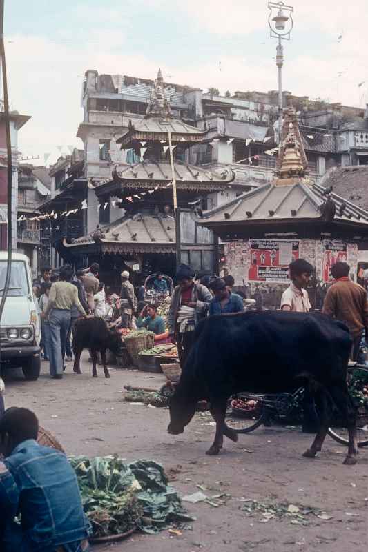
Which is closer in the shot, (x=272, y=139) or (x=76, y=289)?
(x=76, y=289)

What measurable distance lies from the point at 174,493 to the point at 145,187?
24.1 meters

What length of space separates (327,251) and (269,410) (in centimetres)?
712

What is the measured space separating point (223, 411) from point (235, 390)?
27 cm

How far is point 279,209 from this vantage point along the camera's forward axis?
1584cm

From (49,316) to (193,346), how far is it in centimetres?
653

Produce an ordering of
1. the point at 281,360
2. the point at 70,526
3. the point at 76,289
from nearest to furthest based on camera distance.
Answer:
the point at 70,526 → the point at 281,360 → the point at 76,289

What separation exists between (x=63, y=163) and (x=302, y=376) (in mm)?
48428

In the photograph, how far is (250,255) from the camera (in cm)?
1565

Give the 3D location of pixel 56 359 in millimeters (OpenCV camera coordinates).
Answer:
(-2425, 1580, 13820)

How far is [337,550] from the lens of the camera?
16.7ft

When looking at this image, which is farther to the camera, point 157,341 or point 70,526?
point 157,341

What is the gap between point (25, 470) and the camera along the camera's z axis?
3840 millimetres

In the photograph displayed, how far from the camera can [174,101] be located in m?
53.4

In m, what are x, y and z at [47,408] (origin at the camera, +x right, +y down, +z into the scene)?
(-1.98, 1.93, 10.62)

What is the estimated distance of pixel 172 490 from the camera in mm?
5984

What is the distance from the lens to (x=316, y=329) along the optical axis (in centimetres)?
765

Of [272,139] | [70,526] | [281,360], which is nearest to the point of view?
[70,526]

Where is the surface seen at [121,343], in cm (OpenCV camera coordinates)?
(-136, 147, 1573)

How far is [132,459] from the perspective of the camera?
7504 mm

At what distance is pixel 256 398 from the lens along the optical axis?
8.92 metres

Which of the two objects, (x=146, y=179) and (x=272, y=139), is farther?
(x=272, y=139)

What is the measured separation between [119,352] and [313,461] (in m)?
8.11
